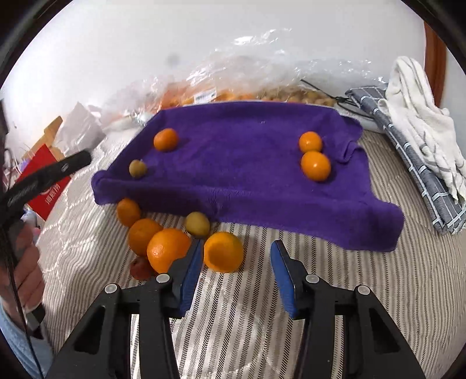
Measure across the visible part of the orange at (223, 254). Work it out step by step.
Actual span ≈ 3.5 cm
Edges: (223, 231), (223, 273)
Span in the image = 273 - 231 = 42 px
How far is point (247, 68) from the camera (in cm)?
31.8
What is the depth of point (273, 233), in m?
0.17
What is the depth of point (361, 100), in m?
0.23
